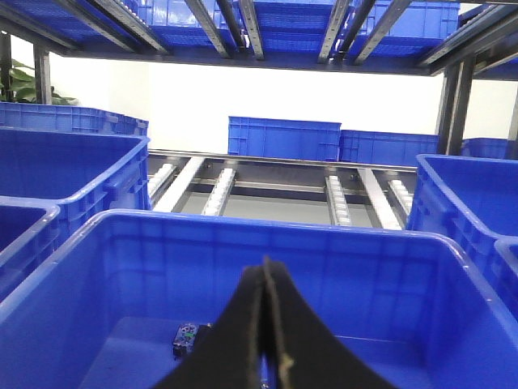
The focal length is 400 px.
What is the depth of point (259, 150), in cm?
154.6
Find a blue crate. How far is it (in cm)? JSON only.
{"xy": [272, 138], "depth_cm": 153.1}
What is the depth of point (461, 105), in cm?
186.9
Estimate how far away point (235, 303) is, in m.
0.090
